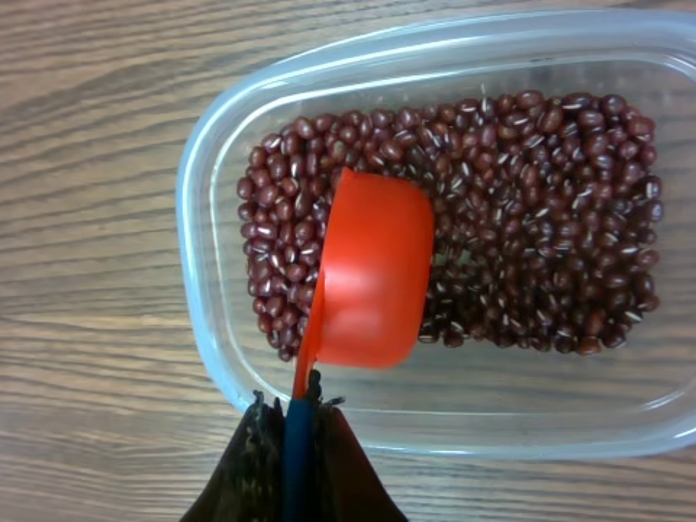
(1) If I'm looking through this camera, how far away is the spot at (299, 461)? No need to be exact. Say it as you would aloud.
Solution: Seventy-three millimetres.
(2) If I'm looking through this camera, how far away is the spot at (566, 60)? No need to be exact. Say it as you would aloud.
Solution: One hundred eighty-one millimetres.
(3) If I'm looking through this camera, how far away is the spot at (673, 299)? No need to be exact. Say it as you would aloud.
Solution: One hundred ninety-four millimetres.
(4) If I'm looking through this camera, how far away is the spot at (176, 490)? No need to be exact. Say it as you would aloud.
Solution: Two hundred forty-six millimetres.
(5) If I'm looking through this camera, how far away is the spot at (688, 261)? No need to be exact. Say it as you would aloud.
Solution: One hundred ninety-one millimetres.
